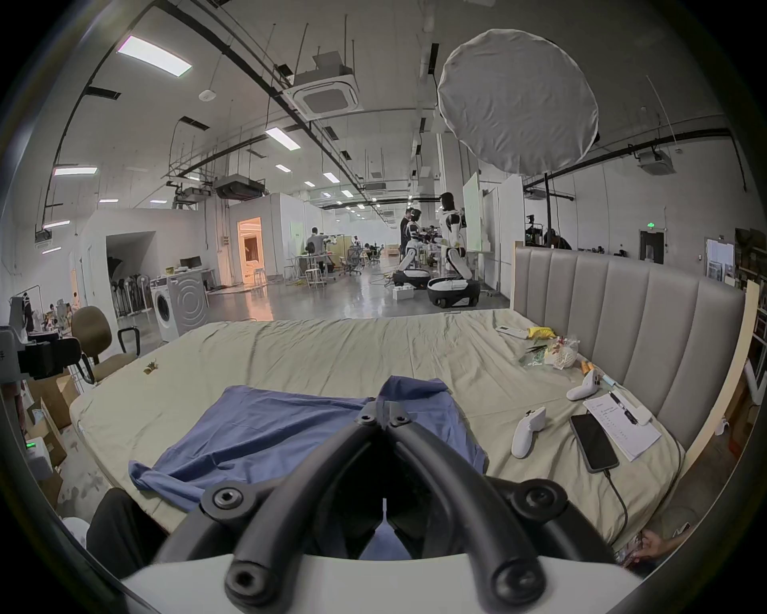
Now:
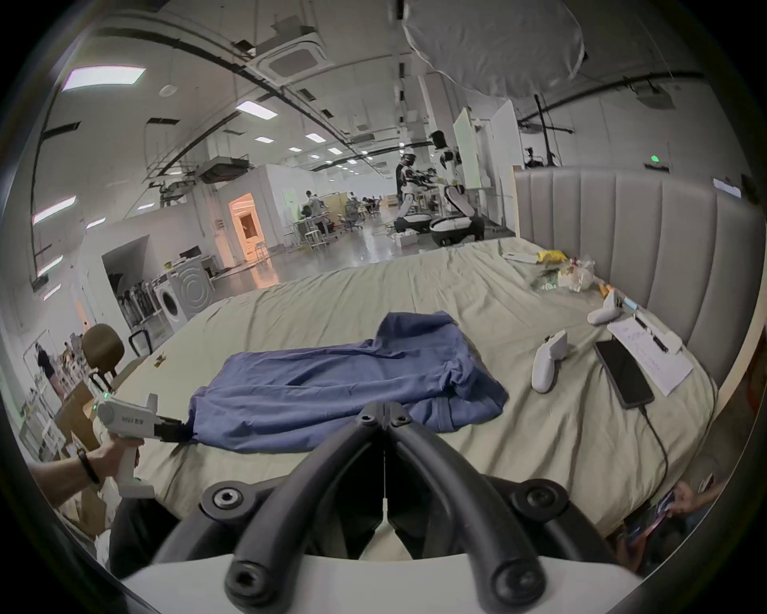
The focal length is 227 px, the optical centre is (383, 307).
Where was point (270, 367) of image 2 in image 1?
[273, 407]
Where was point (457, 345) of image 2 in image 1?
[449, 411]
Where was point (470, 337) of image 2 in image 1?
[461, 406]
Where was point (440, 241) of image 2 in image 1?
[436, 300]
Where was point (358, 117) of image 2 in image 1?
[373, 164]
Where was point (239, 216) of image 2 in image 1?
[244, 237]
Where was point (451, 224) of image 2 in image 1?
[448, 284]
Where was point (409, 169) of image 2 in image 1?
[413, 224]
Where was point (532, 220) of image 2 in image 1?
[527, 295]
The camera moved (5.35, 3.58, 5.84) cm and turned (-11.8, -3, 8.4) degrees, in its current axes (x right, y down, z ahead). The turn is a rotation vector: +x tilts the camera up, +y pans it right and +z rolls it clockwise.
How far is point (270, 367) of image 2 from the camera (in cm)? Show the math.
Same point in image 1: (273, 407)
Lens distortion: too large to triangulate
Depth by eye: about 49.4 cm
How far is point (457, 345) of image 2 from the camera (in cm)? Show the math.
Same point in image 1: (449, 411)
Lens distortion: too large to triangulate
Depth by eye: about 42.4 cm
